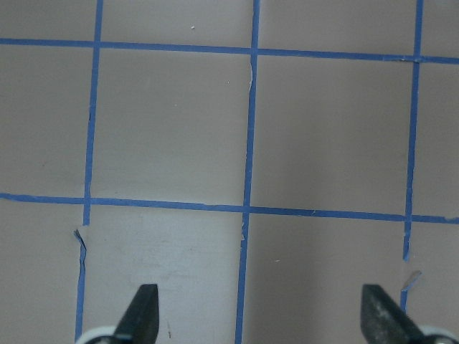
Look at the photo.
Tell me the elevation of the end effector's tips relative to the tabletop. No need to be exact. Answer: 13 inches
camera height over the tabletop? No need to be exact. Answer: 20 inches
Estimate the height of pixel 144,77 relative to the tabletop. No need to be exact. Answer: 0 inches
